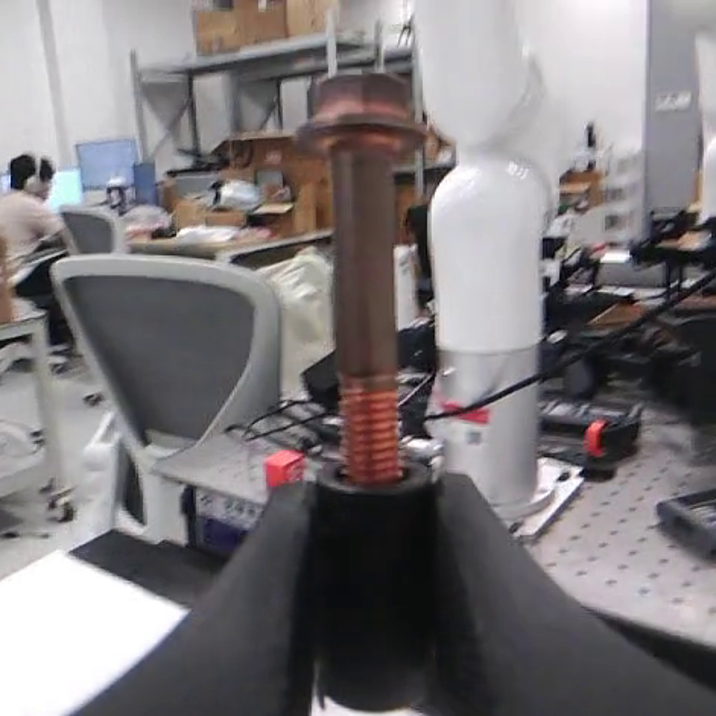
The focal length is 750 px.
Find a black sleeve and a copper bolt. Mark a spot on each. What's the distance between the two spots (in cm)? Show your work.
Black sleeve: pixel (371, 654), depth: about 10.2 cm
Copper bolt: pixel (365, 259), depth: about 10.2 cm
Difference across the image: about 5.4 cm
Depth difference = 10.2 - 10.2 = 0.0 cm
Total distance = sqrt(difference across the image^2 + depth difference^2) = sqrt(5.4^2 + 0.0^2) = 5.4 cm
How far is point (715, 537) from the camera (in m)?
0.612
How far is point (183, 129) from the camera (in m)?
4.380
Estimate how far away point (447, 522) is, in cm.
10.9
